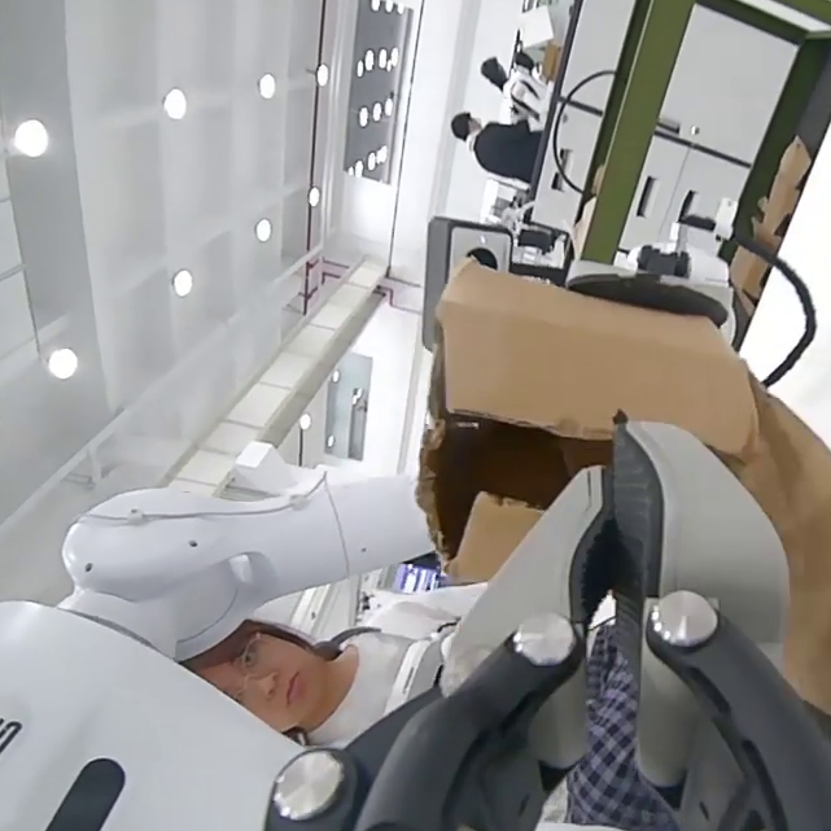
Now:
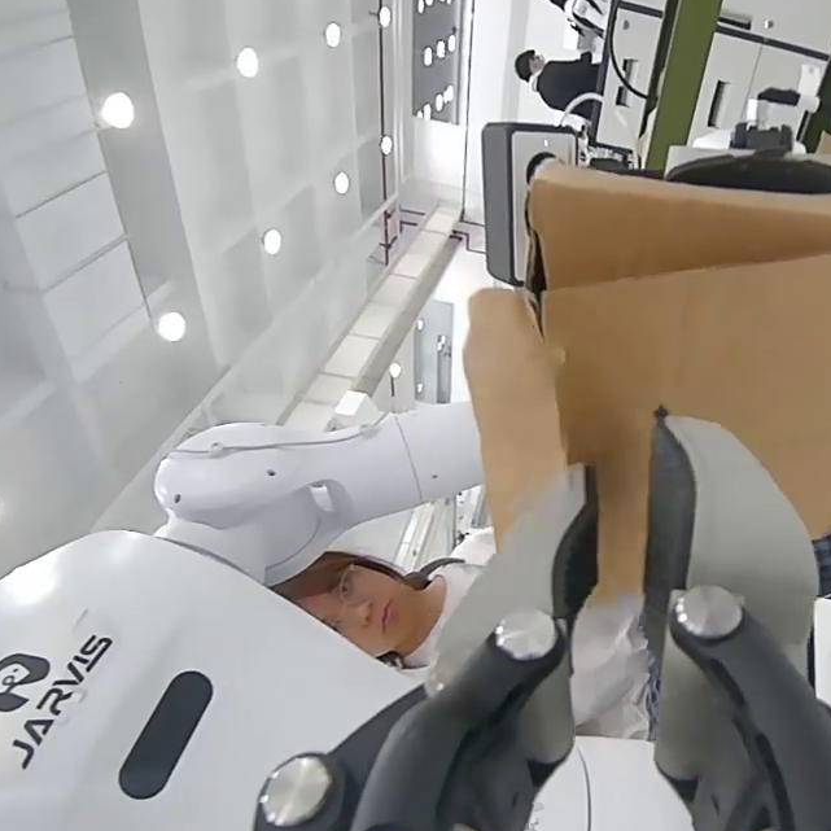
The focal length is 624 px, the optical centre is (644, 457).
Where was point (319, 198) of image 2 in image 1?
[238, 244]
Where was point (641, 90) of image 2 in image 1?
[577, 183]
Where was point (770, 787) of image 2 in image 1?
on the gripper
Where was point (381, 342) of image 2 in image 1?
[293, 393]
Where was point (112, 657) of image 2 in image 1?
[21, 743]
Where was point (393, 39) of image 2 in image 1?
[329, 97]
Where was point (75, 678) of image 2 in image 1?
out of view
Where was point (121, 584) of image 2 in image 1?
[29, 663]
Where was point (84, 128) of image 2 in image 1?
out of view
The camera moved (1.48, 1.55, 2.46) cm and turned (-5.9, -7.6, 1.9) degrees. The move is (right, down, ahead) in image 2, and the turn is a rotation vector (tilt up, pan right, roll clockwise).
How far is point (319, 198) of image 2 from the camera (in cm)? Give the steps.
Same point in image 1: (238, 244)
Lens distortion: too large to triangulate
Estimated depth ~ 541.3 cm
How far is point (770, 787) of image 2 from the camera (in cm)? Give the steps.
Same point in image 1: it moves with the camera, so can't triangulate
Estimated depth ~ 6.7 cm
